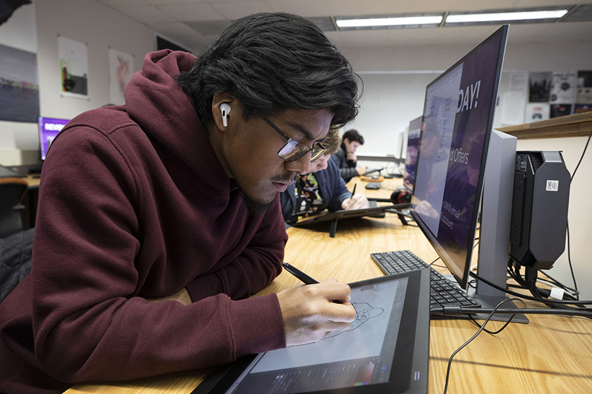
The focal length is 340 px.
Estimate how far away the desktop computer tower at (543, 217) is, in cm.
68.6
